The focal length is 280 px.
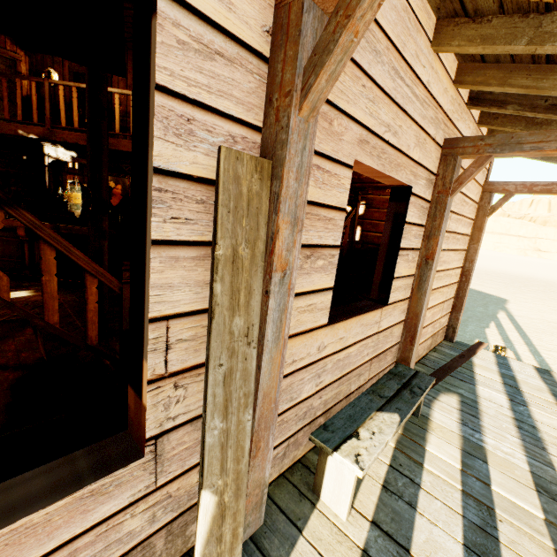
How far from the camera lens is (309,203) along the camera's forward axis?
1.60m

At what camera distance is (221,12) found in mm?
1012

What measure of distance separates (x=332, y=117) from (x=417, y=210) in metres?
1.67

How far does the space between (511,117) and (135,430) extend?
4.77 m

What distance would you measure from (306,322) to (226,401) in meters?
0.79

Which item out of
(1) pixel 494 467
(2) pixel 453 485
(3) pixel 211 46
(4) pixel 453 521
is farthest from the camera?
(1) pixel 494 467

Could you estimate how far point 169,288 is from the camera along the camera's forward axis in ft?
3.64

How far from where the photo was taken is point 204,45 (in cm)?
100

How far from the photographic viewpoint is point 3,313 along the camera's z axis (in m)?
4.09

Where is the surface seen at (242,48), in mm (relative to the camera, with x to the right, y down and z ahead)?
(-139, -895, 1100)

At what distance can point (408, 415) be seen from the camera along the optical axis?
2.22m

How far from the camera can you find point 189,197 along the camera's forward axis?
1084mm

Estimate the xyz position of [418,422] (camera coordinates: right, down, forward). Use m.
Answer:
(1.40, 1.43, 2.82)

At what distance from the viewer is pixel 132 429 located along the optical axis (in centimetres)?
130

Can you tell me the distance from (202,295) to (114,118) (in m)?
9.86

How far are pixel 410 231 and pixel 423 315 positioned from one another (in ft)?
3.46

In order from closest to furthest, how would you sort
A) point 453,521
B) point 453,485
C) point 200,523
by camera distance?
1. point 200,523
2. point 453,521
3. point 453,485

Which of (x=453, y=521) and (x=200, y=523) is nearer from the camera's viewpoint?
(x=200, y=523)

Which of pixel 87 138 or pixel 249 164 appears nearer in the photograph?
pixel 249 164

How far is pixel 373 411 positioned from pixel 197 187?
2.05m

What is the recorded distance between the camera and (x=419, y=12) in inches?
78.0

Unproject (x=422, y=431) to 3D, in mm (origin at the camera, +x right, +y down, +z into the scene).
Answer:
(1373, 1458, 2698)
